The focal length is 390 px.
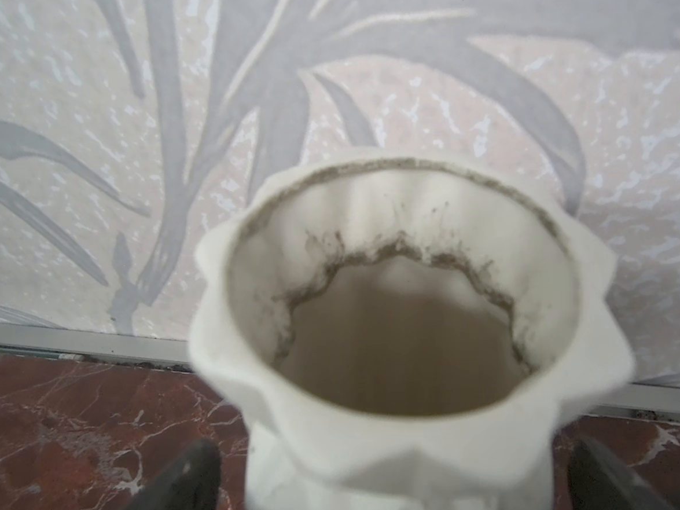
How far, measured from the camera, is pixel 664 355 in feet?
0.942

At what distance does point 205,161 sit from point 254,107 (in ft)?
0.178

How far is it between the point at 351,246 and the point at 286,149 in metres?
0.170

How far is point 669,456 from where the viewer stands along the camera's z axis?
25.3 centimetres

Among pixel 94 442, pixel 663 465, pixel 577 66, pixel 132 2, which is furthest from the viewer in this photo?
pixel 94 442

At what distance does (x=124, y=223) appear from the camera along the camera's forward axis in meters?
0.321

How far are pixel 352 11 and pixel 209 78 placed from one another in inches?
3.66

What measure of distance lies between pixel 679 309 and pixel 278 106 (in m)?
0.311

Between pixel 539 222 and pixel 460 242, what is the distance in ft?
0.070

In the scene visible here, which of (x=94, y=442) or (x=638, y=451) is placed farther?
(x=94, y=442)

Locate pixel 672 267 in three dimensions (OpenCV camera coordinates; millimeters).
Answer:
(228, 8, 241)

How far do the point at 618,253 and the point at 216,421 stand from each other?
31.0 cm

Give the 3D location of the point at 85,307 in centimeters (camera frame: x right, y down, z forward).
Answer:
(-22.8, 4.3, 39.3)

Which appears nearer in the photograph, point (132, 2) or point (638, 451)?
point (132, 2)

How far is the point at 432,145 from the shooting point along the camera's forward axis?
0.750 ft

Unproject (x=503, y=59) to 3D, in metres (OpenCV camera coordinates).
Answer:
(0.086, -0.096, 0.191)

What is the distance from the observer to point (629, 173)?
0.693 ft

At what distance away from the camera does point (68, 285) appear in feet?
1.245

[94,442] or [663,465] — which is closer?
[663,465]

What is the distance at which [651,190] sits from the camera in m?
0.214

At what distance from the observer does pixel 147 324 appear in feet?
1.279

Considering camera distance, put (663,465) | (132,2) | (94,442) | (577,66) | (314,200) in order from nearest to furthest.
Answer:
(314,200) → (577,66) → (132,2) → (663,465) → (94,442)

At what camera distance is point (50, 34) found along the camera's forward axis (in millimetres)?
239
